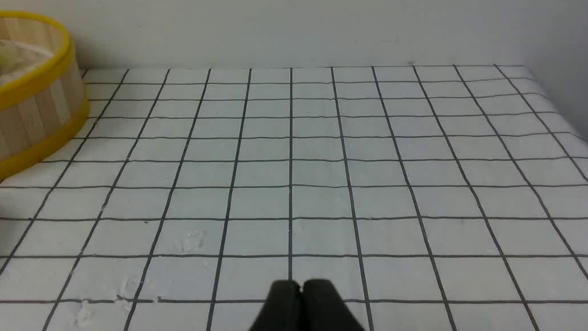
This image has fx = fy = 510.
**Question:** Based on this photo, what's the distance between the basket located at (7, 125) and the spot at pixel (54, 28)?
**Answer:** 136 mm

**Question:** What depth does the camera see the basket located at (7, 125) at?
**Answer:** 415 mm

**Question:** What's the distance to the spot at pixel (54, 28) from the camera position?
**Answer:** 506 mm

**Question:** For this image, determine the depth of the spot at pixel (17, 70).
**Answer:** 511 mm

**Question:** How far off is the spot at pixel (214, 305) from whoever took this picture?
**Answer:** 307 mm

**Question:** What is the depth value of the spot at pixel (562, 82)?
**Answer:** 616 mm

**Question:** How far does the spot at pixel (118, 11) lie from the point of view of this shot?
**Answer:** 561 mm

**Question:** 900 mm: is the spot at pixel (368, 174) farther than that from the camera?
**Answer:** no

